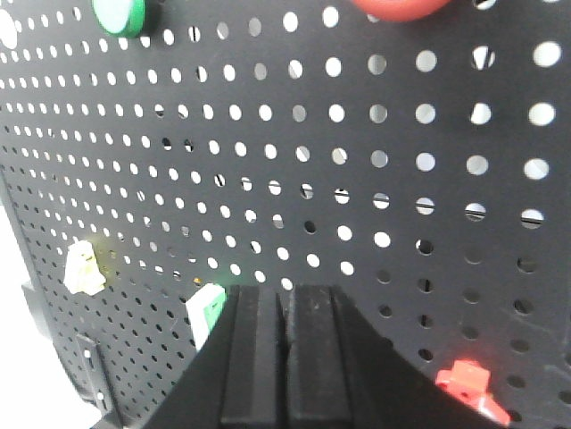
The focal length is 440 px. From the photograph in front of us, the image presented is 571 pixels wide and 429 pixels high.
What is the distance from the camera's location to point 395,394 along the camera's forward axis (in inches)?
2.72

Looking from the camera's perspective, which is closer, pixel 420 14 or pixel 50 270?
pixel 420 14

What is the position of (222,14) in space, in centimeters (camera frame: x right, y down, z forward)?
(-2.3, -7.0, 16.6)

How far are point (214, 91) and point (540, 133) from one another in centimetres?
11.9

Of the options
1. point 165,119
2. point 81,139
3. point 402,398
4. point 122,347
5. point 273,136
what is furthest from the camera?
point 122,347

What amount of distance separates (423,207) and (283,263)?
7.3cm

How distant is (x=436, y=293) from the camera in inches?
6.35

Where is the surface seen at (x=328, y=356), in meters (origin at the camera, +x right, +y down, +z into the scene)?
(0.008, 0.028, 0.081)

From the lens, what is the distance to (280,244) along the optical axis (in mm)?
196

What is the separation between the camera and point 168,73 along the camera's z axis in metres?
0.19

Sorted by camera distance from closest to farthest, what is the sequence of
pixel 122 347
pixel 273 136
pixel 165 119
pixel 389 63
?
pixel 389 63 → pixel 273 136 → pixel 165 119 → pixel 122 347

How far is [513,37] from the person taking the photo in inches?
4.64

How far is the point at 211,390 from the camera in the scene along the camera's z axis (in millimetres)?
73

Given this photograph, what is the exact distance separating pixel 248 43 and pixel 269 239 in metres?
0.08

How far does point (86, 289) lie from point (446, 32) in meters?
0.27

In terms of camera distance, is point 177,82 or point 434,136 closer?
point 434,136

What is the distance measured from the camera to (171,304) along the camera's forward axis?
0.27 metres

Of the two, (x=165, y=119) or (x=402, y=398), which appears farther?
(x=165, y=119)

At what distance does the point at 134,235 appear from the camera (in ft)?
0.85

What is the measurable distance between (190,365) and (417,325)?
0.12 m

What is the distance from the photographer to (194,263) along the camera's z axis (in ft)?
0.78

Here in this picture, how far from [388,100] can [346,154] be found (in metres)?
0.03

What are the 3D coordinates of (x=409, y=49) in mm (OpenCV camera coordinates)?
(38, -46, 134)
